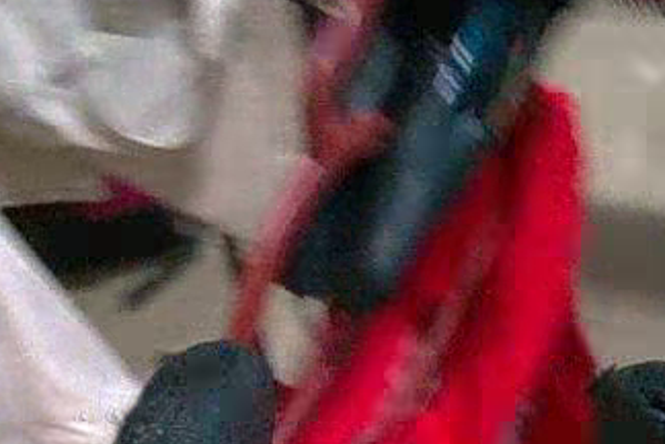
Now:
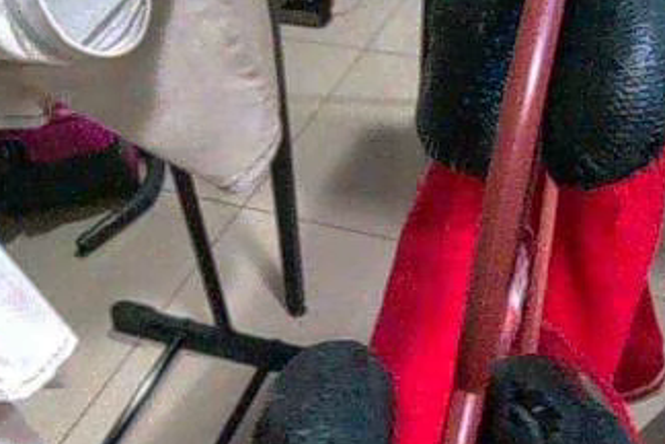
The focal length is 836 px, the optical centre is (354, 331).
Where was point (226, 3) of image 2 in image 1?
[271, 84]
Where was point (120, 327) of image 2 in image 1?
hidden
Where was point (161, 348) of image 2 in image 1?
hidden
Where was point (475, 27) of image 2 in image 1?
moved
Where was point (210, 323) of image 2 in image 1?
hidden
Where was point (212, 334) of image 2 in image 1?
hidden
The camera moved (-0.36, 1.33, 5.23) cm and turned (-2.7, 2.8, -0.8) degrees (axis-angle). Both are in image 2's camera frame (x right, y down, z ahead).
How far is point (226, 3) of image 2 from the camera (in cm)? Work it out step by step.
In image 1: (271, 84)
Lens distortion: small
Corrected for the turn = (271, 84) rotated by (2.7, -2.8, 0.8) degrees = (232, 37)
Shift in y = 37 − 3 = 34 px
Pixels from centre = 37 − 331 = -294 px
Depth = (focal length × move down − pixels from centre × move ahead) ÷ shift = (836 × 1.33 − (-294) × 5.23) ÷ 34 = (1111.88 − (-1537.62)) ÷ 34 = 2649.5 ÷ 34 = 77.9 cm
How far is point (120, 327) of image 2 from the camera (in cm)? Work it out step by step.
In image 1: hidden, so can't triangulate
Estimated depth ≈ 120.3 cm
